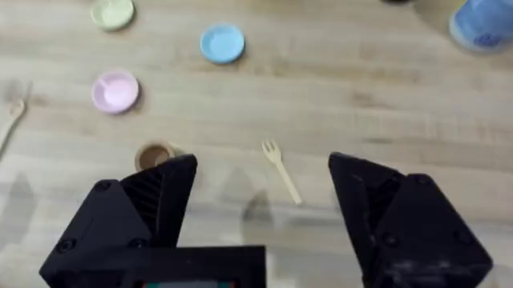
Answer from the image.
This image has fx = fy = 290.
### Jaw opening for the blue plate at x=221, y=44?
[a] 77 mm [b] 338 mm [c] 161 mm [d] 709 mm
[a] 77 mm

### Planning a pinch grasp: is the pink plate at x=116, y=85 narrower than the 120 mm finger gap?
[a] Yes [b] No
[a] Yes

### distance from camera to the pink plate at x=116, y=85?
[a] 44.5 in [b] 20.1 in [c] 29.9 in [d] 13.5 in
[b] 20.1 in

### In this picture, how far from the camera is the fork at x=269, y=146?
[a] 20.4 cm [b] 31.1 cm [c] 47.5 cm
[c] 47.5 cm

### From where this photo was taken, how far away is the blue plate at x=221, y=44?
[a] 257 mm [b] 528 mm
[b] 528 mm

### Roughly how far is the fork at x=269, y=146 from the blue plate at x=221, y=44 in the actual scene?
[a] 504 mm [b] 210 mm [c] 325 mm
[b] 210 mm

